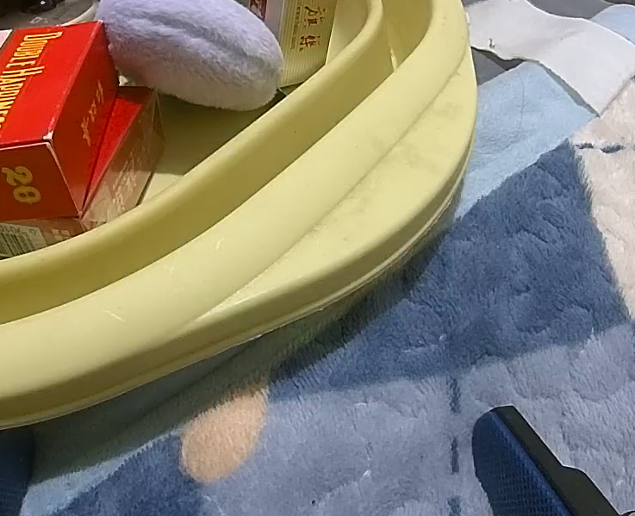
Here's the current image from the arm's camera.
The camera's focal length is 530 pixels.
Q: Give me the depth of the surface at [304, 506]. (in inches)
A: 3.6 inches
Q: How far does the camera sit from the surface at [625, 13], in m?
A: 0.218 meters
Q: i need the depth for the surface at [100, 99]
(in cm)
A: 11.6 centimeters
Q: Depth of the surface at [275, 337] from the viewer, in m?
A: 0.111 meters
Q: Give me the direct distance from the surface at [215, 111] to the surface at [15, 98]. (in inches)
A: 2.6 inches
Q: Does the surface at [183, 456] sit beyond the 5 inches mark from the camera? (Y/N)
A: N
